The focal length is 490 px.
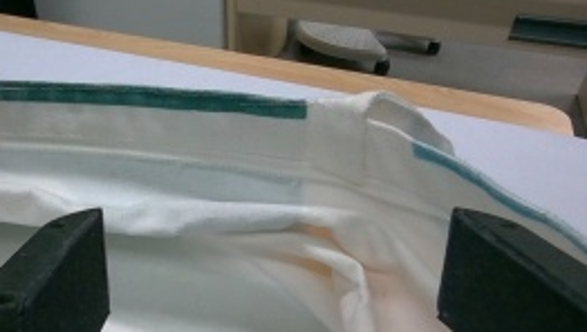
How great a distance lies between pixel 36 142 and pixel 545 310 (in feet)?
0.705

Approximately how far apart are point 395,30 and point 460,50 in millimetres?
848

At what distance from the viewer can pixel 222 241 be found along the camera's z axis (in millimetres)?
250

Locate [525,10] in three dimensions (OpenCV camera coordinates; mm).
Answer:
(570, -384, 1327)

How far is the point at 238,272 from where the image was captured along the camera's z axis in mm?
252

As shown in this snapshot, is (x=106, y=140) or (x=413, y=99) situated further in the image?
(x=413, y=99)

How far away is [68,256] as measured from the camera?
7.5 cm

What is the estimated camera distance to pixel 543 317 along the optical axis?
77 mm

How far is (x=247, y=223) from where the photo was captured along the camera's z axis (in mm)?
208

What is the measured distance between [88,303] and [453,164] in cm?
11.7

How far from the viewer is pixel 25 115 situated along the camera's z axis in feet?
0.705

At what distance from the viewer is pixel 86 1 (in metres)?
1.620

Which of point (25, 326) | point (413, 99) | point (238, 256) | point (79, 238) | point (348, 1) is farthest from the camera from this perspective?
point (348, 1)

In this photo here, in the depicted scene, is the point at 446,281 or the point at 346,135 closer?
the point at 446,281

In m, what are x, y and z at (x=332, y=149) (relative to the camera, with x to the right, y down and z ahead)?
(0.015, -0.006, 0.197)

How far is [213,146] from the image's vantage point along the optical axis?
21.4 cm

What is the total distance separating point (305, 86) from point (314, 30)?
1583 millimetres

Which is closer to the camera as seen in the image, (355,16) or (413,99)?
(413,99)

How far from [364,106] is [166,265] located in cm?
13.8

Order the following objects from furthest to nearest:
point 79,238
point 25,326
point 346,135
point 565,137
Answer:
point 565,137 → point 346,135 → point 79,238 → point 25,326

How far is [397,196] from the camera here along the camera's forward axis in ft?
0.630

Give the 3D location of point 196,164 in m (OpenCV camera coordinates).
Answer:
(-0.045, 0.000, 0.218)

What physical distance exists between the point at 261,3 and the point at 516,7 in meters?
0.703
